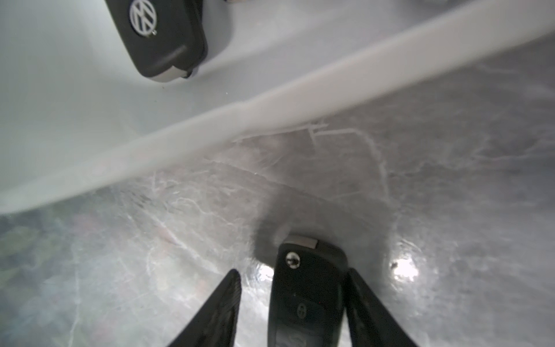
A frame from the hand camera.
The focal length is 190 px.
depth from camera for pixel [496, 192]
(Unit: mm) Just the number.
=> 76
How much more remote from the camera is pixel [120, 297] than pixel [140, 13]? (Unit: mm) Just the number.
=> 60
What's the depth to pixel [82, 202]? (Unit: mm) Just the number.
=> 133
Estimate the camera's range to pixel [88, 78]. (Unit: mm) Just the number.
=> 120
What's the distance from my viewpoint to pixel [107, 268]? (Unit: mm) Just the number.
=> 134
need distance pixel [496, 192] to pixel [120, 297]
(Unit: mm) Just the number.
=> 218
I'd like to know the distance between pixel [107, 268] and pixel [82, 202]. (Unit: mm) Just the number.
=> 46
